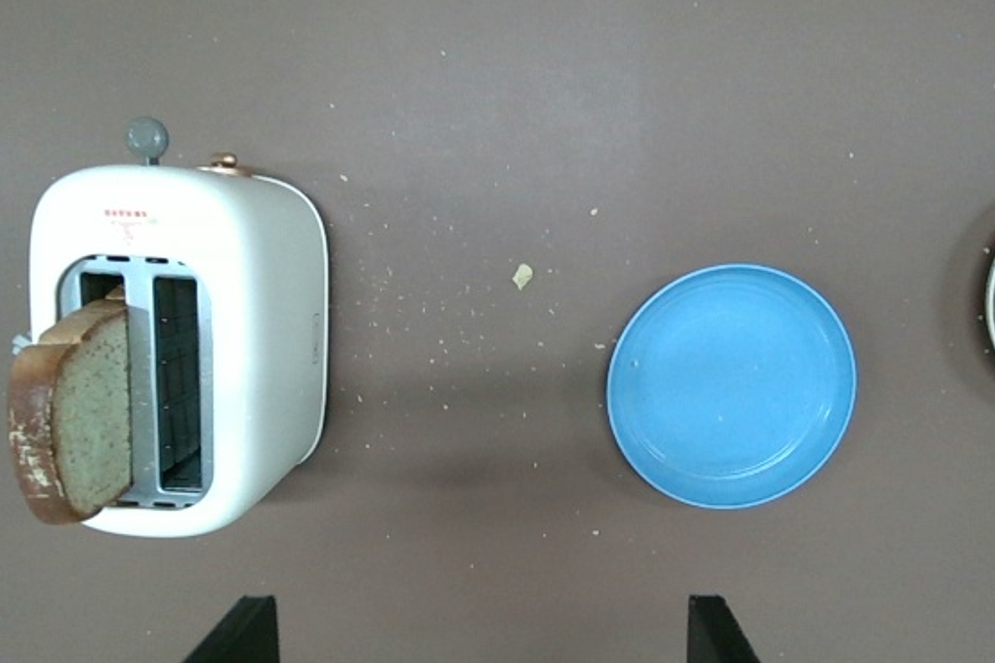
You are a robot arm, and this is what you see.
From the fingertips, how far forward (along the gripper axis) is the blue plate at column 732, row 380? Around 40.4 centimeters.
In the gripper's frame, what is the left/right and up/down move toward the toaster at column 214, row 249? Left 16.7 centimeters; up 9.7 centimeters.
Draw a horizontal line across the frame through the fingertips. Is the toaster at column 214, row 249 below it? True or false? False.
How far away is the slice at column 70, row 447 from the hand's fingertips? Around 28.5 centimeters.
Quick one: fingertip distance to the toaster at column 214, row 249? Around 30.4 centimeters.
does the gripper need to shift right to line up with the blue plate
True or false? True.
